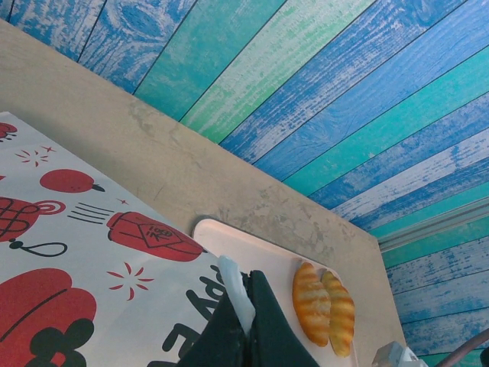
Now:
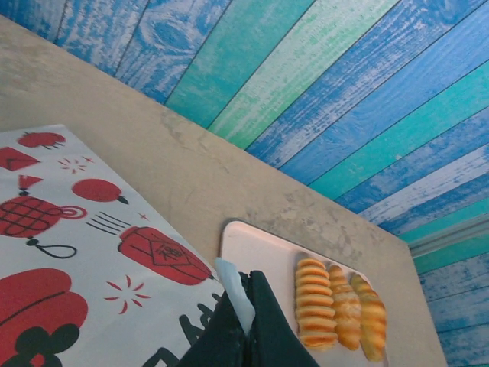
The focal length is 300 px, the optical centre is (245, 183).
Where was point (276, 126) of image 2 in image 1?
[251, 121]
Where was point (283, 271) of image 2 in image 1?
hidden
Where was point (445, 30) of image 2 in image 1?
[421, 32]
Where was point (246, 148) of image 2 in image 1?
[220, 142]
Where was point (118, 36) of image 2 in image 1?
[81, 17]
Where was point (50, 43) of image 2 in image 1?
[2, 20]
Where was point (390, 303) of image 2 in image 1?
[359, 297]
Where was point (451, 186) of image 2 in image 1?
[420, 185]
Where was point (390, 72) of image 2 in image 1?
[366, 70]
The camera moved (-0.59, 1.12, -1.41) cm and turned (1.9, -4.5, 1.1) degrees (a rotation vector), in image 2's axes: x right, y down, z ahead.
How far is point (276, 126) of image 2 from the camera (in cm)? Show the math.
Same point in image 1: (251, 121)
Lens distortion: small
Corrected for the turn = (251, 121) rotated by (-1.9, 4.5, -1.1) degrees = (273, 131)
Parallax in y = 131 - 126 = 5 px, too small to triangulate
Depth by eye ≈ 59.4 cm
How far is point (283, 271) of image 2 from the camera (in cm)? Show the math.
Same point in image 1: hidden, so can't triangulate
Depth by eye ≈ 51.0 cm
